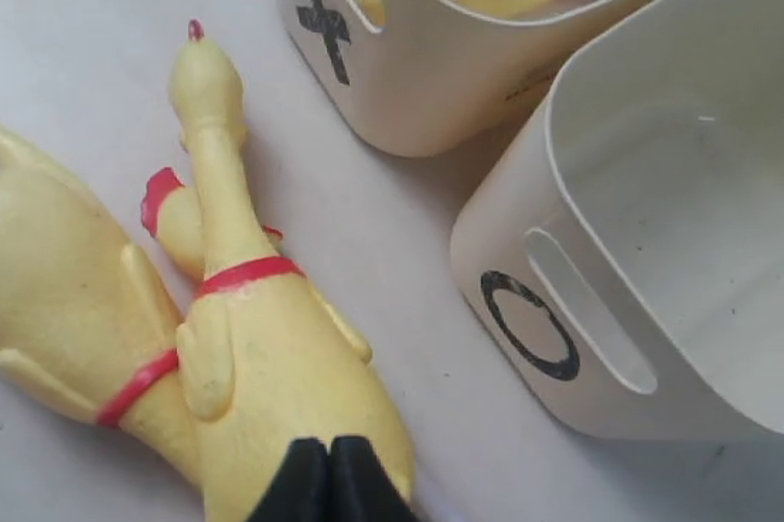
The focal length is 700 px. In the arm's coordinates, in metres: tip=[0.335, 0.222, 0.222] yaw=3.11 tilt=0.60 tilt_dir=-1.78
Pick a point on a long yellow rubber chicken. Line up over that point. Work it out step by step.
Long yellow rubber chicken: pixel (276, 372)
Where the gripper would land: (258, 472)
Error right in the picture ~ 0.002 m
Error up in the picture ~ 0.039 m
Picture right, in the arm's axes = (cos(yaw), sin(yaw)) = (cos(3.11), sin(3.11)) = (-1.000, 0.032)
Picture up, in the arm's axes = (-sin(yaw), cos(yaw)) = (-0.032, -1.000)
Move = error right * picture right + error up * picture up = 0.002 * (-1.000, 0.032) + 0.039 * (-0.032, -1.000) = (-0.003, -0.039) m
Target = tip + move = (0.335, 0.222) + (-0.003, -0.039) = (0.332, 0.183) m
Length of the move = sqrt((-0.003)**2 + (-0.039)**2) = 0.039 m
Lined up already (within 0.02 m)? 0.039 >= 0.02, so no
